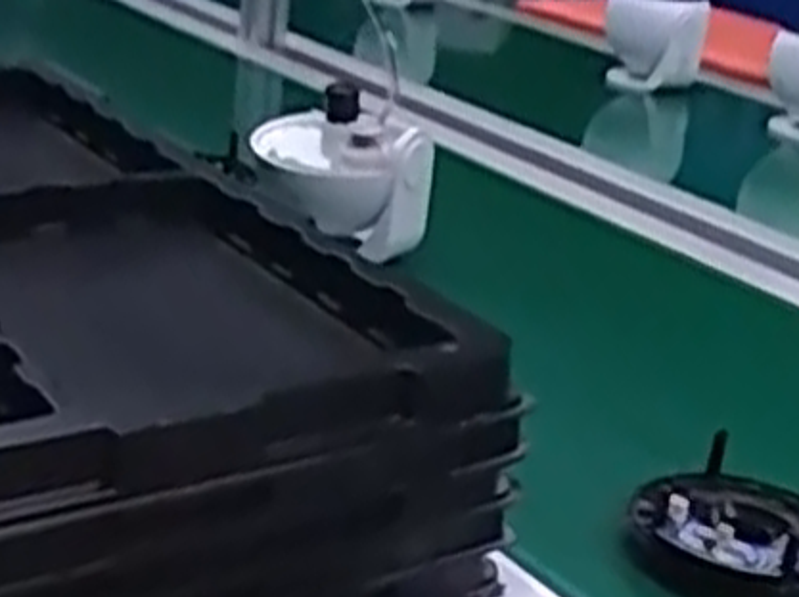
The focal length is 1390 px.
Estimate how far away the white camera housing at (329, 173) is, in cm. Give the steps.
Endpoints: (253, 128), (422, 241)
True span ≈ 13.2 cm
Apparent span = √((422 - 253)² + (241 - 128)²) = 203 px
Depth = focal length × true span / apparent span = 1390 × 13.2 / 203 = 90.4 cm
